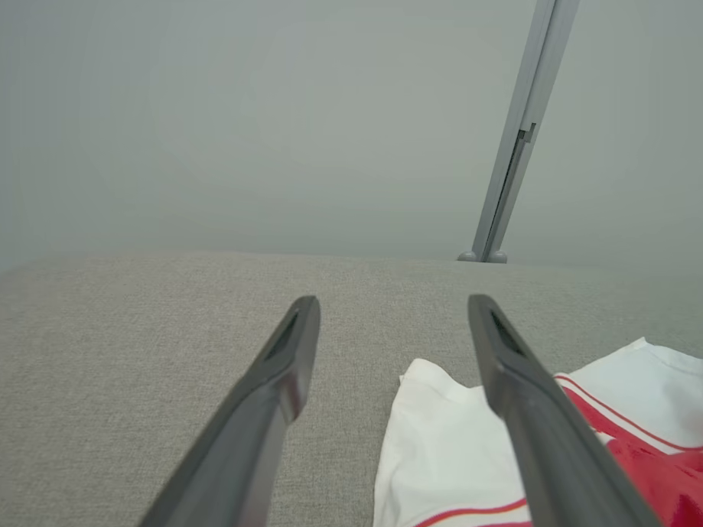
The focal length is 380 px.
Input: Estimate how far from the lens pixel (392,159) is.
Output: 26.5 in.
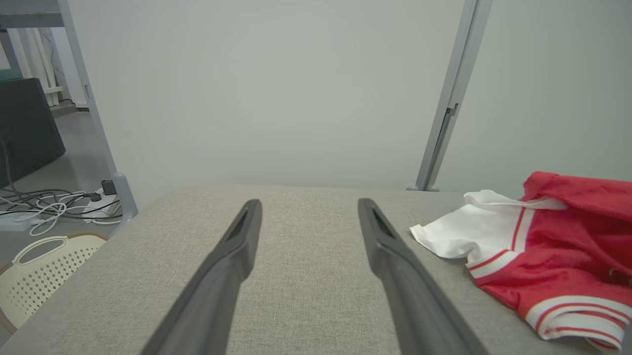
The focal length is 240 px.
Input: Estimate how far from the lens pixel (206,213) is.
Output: 15.0 in.
